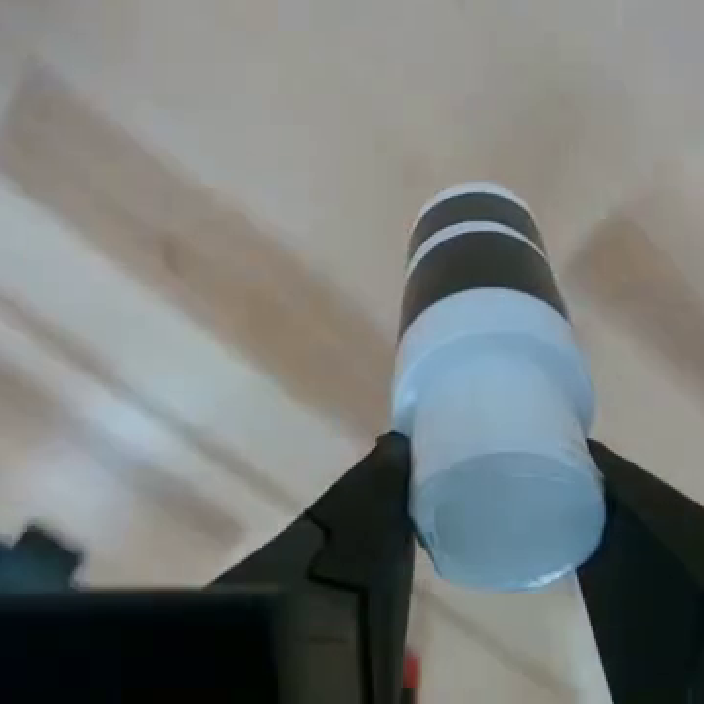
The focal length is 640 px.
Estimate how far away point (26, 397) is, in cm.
22.9
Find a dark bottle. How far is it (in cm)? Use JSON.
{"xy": [489, 382], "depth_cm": 8.8}
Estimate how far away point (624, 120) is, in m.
0.169
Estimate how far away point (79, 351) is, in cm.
21.7
